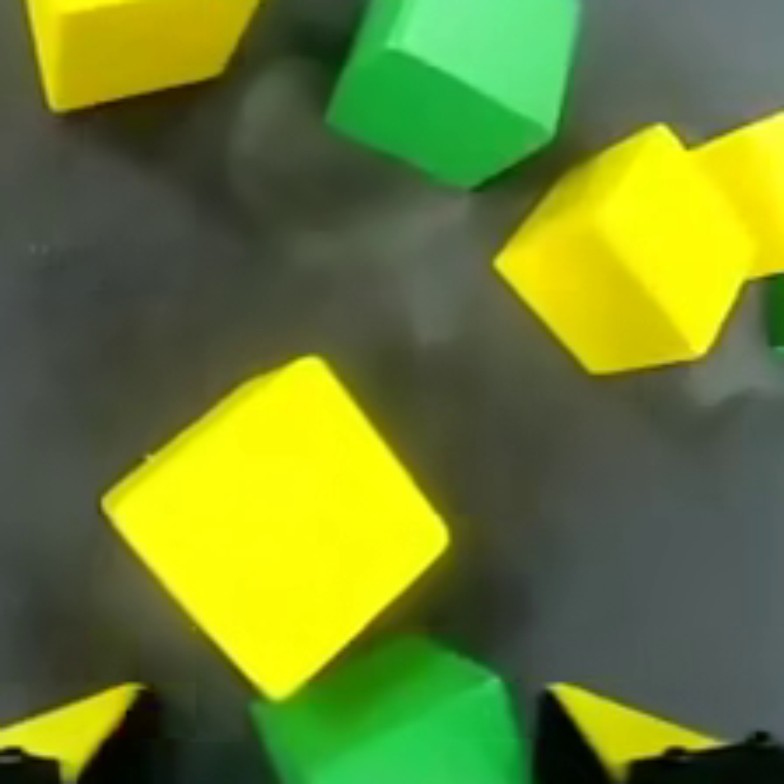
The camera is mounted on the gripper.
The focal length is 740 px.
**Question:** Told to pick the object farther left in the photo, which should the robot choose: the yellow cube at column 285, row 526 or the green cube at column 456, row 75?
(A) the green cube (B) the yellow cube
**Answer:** (B)

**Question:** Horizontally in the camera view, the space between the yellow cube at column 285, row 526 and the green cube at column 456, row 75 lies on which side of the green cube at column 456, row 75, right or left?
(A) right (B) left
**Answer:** (B)

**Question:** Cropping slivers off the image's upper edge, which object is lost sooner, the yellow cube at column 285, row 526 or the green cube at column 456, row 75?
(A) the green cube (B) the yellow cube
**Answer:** (A)

